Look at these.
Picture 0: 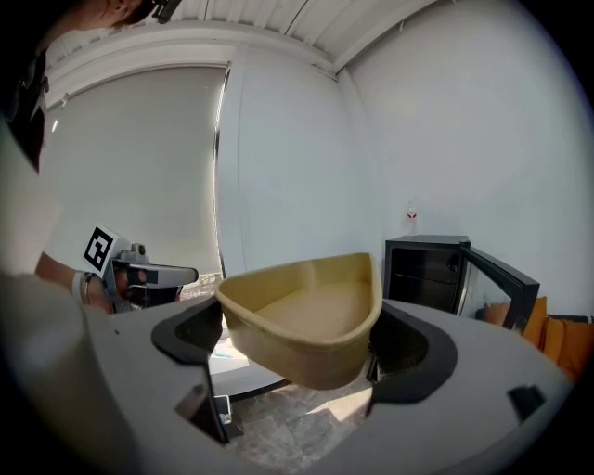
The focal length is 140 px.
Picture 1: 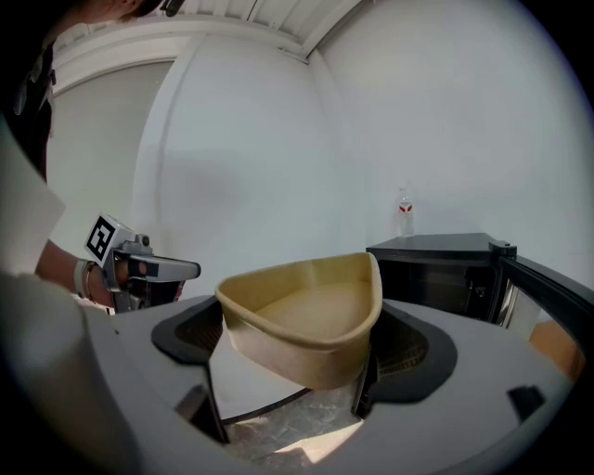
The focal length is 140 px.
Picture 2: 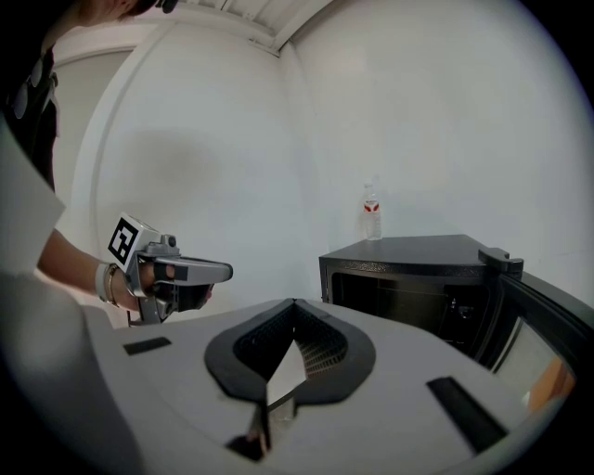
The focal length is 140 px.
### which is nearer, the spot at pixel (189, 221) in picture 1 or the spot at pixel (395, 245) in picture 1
Looks like the spot at pixel (395, 245) in picture 1.

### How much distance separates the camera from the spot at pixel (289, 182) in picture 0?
Around 30.7 in.

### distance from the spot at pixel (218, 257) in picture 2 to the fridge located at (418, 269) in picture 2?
It's about 23.4 in.

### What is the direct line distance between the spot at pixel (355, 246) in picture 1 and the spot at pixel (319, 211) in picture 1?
They're about 12.0 in apart.

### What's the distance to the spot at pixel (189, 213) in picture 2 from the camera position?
Looks like 17.2 in.

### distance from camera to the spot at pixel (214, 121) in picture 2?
The spot at pixel (214, 121) in picture 2 sits about 19.0 in away.

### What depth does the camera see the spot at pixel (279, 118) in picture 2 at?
Its depth is about 28.2 in.

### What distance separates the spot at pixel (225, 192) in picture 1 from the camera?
20.9 in from the camera.

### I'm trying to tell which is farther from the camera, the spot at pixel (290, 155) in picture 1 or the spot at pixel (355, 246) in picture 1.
The spot at pixel (355, 246) in picture 1 is deeper.

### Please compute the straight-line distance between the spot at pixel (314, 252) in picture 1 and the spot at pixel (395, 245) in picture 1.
Somewhere around 16.5 in.

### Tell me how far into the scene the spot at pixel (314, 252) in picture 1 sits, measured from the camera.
29.0 in from the camera.

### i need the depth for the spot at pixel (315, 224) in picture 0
33.8 in, roughly.

